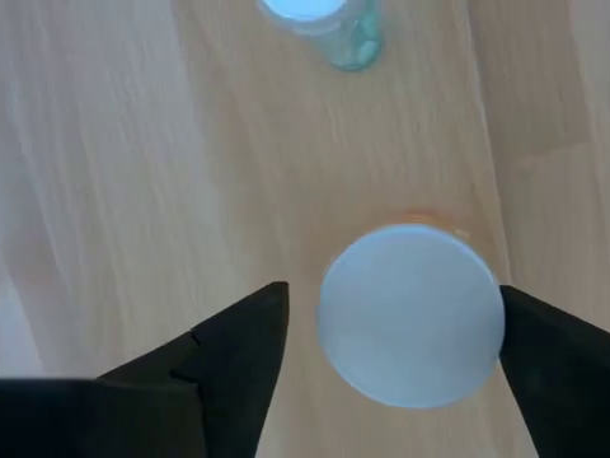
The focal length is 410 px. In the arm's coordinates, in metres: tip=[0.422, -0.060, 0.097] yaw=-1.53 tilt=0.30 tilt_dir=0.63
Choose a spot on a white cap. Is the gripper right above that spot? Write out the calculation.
White cap: at (411, 316)
Spot straight below the gripper: (392, 304)
Offset right in the picture ≈ 0.006 m
Offset up in the picture ≈ 0.001 m
Picture right, in the arm's axes = (cos(yaw), sin(yaw)) = (cos(-1.53), sin(-1.53)) = (0.041, -0.999)
Picture up, in the arm's axes = (-sin(yaw), cos(yaw)) = (0.999, 0.041)
Move = offset right × picture right + offset up × picture up = 0.006 × (0.041, -0.999) + 0.001 × (0.999, 0.041) = (0.001, -0.006) m
Target = tip + move = (0.422, -0.060) + (0.001, -0.006) = (0.423, -0.066) m
Length of the move = √(0.001² + (-0.006)²) = 0.006 m
Lined up (within 0.02 m)? 0.006 < 0.02, so yes
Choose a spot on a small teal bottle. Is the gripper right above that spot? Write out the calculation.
Small teal bottle: at (329, 26)
Spot straight below the gripper: (392, 304)
Offset right in the picture ≈ -0.016 m
Offset up in the picture ≈ 0.073 m
Picture right, in the arm's axes = (cos(yaw), sin(yaw)) = (cos(-1.53), sin(-1.53)) = (0.041, -0.999)
Picture up, in the arm's axes = (-sin(yaw), cos(yaw)) = (0.999, 0.041)
Move = offset right × picture right + offset up × picture up = -0.016 × (0.041, -0.999) + 0.073 × (0.999, 0.041) = (0.072, 0.019) m
Target = tip + move = (0.422, -0.060) + (0.072, 0.019) = (0.494, -0.041) m
Length of the move = √(0.072² + 0.019²) = 0.074 m
Lined up (within 0.02 m)? 0.074 ≥ 0.02, so no
